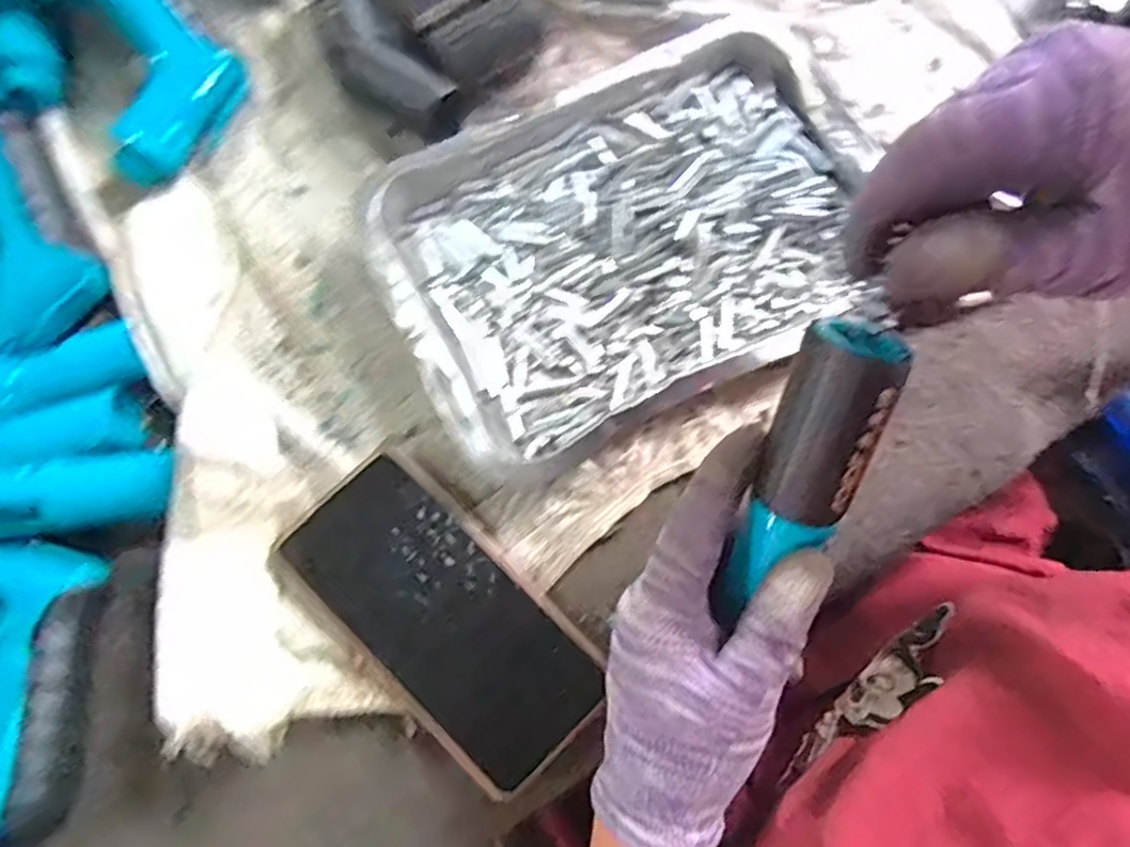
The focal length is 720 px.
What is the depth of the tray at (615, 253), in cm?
36.6
